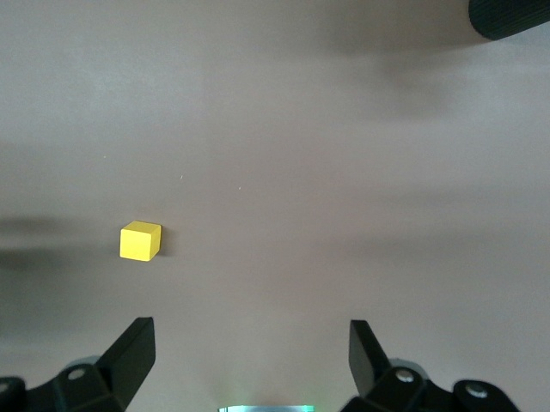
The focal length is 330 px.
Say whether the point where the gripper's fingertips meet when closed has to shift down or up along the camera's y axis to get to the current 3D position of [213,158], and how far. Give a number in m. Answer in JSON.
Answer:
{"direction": "up", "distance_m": 0.141}

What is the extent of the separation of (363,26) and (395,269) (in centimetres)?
40.9

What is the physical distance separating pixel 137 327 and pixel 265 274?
473mm

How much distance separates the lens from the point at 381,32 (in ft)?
1.644

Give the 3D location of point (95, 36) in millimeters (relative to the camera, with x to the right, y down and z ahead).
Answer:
(-278, -263, 505)

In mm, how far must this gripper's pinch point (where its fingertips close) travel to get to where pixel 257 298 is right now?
465

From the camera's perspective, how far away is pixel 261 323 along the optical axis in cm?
62.8

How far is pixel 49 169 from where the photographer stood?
556 millimetres

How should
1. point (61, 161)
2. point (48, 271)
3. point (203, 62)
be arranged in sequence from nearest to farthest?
point (203, 62) → point (61, 161) → point (48, 271)

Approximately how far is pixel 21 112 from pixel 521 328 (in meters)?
0.964

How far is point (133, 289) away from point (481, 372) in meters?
0.695

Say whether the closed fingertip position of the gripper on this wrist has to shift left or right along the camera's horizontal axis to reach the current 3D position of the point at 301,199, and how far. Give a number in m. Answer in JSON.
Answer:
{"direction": "right", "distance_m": 0.052}

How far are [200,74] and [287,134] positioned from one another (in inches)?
6.49

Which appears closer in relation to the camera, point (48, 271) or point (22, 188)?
point (22, 188)

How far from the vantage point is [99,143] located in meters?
0.545

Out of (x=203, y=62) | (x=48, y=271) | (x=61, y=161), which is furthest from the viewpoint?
(x=48, y=271)

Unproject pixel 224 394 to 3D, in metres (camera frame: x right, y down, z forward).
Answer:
(-0.107, 0.381, 0.671)

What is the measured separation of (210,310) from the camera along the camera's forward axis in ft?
2.039

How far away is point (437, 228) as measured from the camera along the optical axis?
57.9 cm

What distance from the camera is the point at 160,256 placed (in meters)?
0.595

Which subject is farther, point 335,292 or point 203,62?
point 335,292

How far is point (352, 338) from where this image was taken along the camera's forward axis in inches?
5.70

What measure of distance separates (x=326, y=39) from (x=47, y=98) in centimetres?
45.2

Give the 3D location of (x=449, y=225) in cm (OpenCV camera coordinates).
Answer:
(30.1, 3.1, 57.7)

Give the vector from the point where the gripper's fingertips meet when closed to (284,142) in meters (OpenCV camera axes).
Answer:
(0.022, -0.166, 0.380)

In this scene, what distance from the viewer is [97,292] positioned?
0.614m

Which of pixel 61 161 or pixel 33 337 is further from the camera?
pixel 33 337
